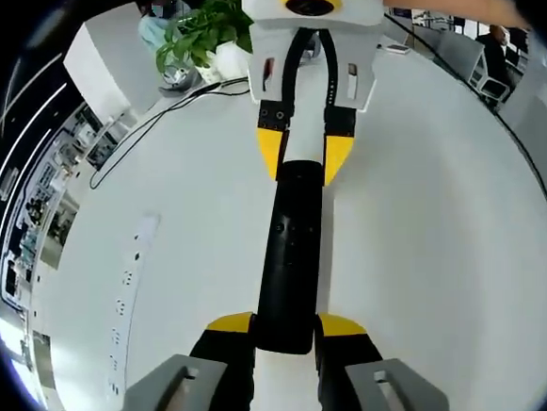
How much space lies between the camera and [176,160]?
0.995 feet

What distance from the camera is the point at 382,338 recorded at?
0.333 ft

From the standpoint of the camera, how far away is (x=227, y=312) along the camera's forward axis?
0.480 ft

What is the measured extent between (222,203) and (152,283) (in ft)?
0.411

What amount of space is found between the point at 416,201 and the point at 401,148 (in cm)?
7.4

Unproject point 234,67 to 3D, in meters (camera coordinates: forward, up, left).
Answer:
(0.438, 0.375, 0.111)

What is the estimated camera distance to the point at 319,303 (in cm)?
13.2

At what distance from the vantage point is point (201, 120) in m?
0.368

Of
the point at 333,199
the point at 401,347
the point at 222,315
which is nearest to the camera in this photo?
the point at 401,347

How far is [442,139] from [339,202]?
0.177 metres

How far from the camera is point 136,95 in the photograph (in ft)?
5.754

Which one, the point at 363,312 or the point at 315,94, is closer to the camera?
the point at 363,312

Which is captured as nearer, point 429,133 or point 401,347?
point 401,347

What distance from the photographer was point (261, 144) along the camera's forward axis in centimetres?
14.7

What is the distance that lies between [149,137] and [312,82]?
0.432 m

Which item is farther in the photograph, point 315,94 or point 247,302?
point 315,94

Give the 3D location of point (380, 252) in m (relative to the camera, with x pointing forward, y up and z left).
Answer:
(0.138, -0.037, -0.084)

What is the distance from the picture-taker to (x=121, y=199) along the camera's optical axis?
1.019ft

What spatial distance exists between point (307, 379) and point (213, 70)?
0.664 metres

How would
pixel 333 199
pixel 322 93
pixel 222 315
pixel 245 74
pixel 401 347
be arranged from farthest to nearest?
pixel 245 74
pixel 322 93
pixel 333 199
pixel 222 315
pixel 401 347

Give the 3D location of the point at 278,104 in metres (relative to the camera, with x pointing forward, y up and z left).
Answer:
(0.127, 0.071, -0.002)

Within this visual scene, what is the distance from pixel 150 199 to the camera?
0.269 meters

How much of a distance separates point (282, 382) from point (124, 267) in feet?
0.803
